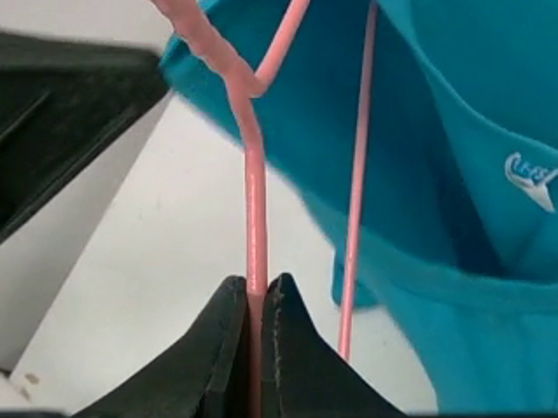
Which object has the greater depth, the spot at pixel 181,403 or the spot at pixel 74,231?
My answer is the spot at pixel 74,231.
Which object has the greater depth, the spot at pixel 196,153 or the spot at pixel 313,294?
My answer is the spot at pixel 196,153.
Tell me how far into the scene the spot at pixel 114,282 sits, measured from the camera. [m]
That's 0.776 meters.
the camera and the spot at pixel 167,121 less than 2 meters apart?
Yep
Work out how far the spot at pixel 132,0 is from the camera's viewpoint. [m]
I'd say 0.876 meters.
